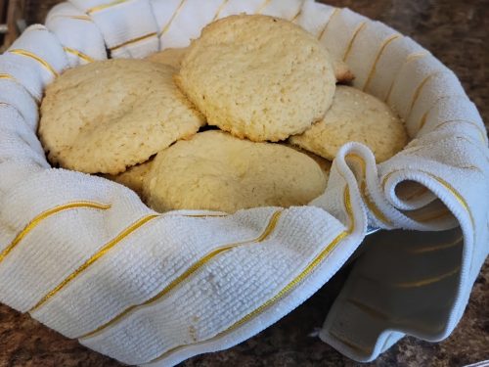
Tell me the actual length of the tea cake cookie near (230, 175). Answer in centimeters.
8.2 cm
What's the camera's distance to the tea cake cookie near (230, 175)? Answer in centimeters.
39.4 cm
